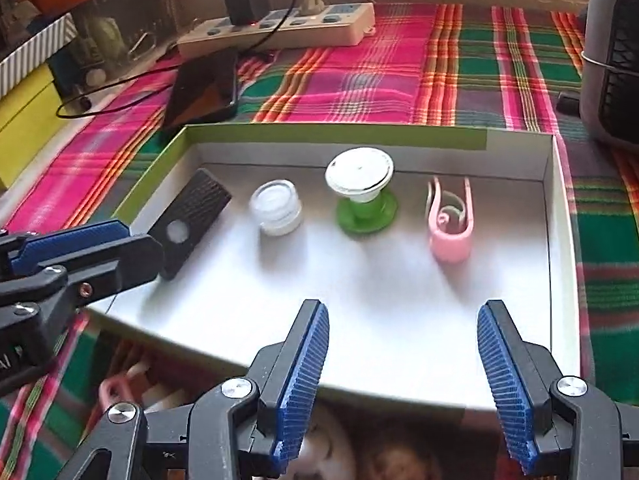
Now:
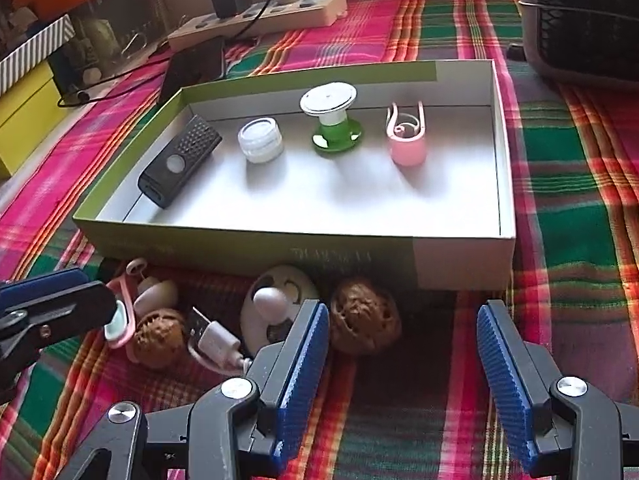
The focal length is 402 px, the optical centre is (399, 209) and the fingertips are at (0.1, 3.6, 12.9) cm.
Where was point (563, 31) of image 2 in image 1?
[630, 97]
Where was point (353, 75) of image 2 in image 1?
[387, 134]
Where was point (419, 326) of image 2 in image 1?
[461, 479]
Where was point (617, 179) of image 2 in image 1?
out of view
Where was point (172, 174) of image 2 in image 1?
[175, 244]
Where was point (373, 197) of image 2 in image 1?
[409, 302]
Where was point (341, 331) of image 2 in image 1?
out of view
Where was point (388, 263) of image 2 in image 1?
[431, 418]
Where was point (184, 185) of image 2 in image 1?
[189, 254]
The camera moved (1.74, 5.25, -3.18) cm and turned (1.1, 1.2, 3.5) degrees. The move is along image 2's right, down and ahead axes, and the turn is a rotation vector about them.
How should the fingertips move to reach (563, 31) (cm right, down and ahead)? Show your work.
Same point in image 1: (630, 97)
Lens distortion: too large to triangulate
Depth by eye ≈ 24.4 cm
Right of the camera ≈ 11.5 cm
Down from the camera ≈ -12.5 cm
Offset = (right, down, depth) - fingertips = (11.5, -12.5, 24.4) - (0.1, 3.6, 12.9) = (11.4, -16.1, 11.5) cm
Between the fingers? no
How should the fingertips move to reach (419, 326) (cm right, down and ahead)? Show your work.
Same point in image 1: (461, 479)
Lens distortion: too large to triangulate
Depth by eye ≈ 15.8 cm
Right of the camera = (x - centre x) * depth / focal length = (419 - 399) * 15.8 / 402 = 0.8 cm
Down from the camera = (y - centre y) * depth / focal length = (326 - 209) * 15.8 / 402 = 4.6 cm
Offset = (right, down, depth) - fingertips = (0.8, 4.6, 15.8) - (0.1, 3.6, 12.9) = (0.7, 1.0, 2.9) cm
Between the fingers? no
